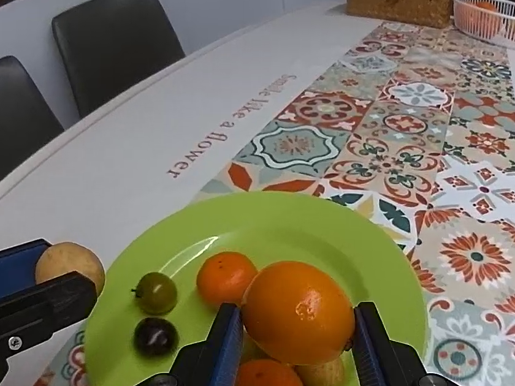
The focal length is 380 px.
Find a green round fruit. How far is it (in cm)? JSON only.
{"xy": [156, 293], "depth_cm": 22.8}
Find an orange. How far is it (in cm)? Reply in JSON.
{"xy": [298, 311], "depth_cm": 10.5}
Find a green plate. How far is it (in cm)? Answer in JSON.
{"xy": [168, 255], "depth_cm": 26.8}
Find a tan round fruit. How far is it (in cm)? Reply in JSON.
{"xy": [70, 262], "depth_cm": 12.6}
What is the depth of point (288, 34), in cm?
72.9
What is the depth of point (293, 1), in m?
1.787
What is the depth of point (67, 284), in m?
0.113
